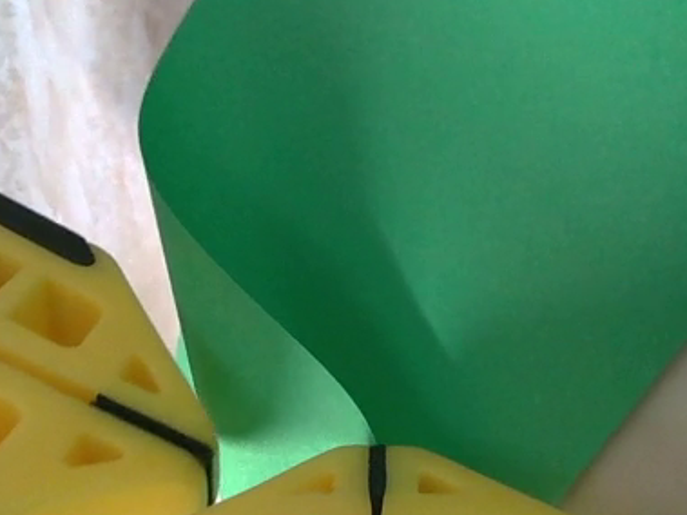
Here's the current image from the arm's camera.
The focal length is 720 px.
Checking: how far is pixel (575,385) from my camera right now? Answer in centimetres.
8.2 cm
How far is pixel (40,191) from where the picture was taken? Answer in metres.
0.267 m
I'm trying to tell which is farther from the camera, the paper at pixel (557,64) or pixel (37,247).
pixel (37,247)
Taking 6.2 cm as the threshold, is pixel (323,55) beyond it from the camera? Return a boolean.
true
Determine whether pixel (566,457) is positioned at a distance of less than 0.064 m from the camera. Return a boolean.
false
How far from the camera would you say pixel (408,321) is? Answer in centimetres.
10.3 cm
